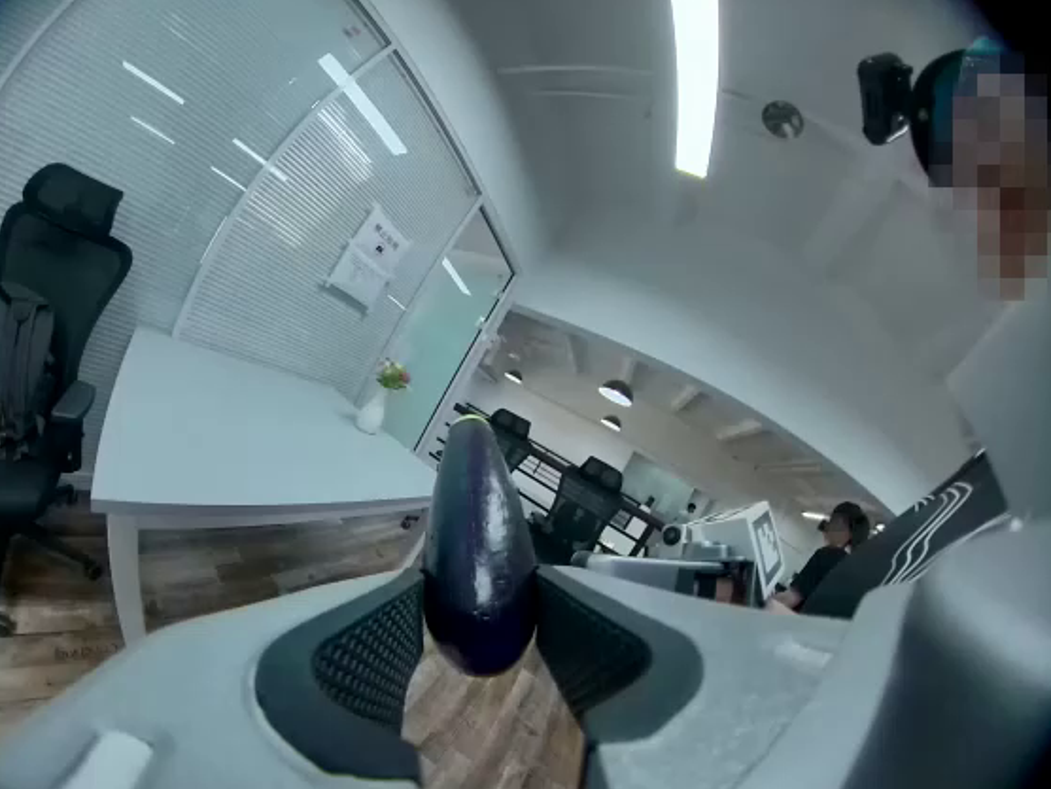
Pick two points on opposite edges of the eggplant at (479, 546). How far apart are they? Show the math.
Real span ≈ 4.2 cm
Edges: (424, 546), (534, 546)
Span in pixels = 534 − 424 = 110 px
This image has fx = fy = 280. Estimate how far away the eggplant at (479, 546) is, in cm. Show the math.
Distance = focal length × real span ÷ span in pixels = 280 × 4.2 ÷ 110 = 10.7 cm
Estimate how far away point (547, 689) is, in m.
1.218
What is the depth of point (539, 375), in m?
5.774
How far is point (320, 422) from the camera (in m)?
0.965
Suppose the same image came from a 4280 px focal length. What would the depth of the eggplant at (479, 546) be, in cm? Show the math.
Distance = focal length × real span ÷ span in pixels = 4280 × 4.2 ÷ 110 = 163.4 cm
